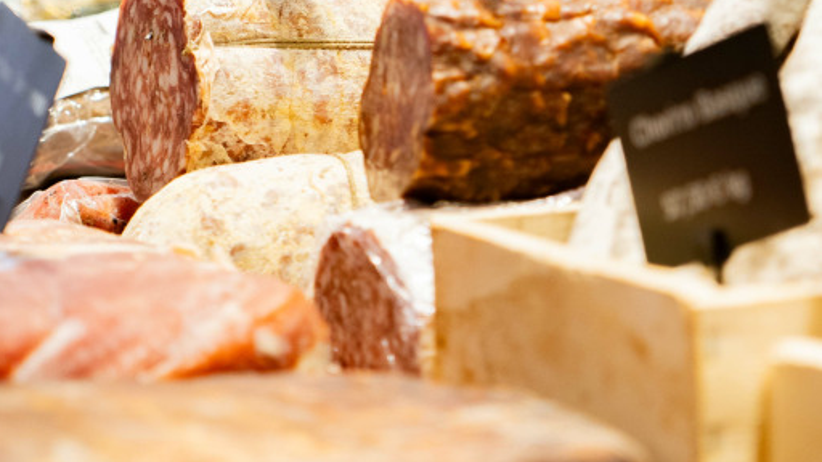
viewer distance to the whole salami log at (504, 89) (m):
0.641
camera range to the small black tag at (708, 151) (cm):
54.6
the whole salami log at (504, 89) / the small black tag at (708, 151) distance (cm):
10.6
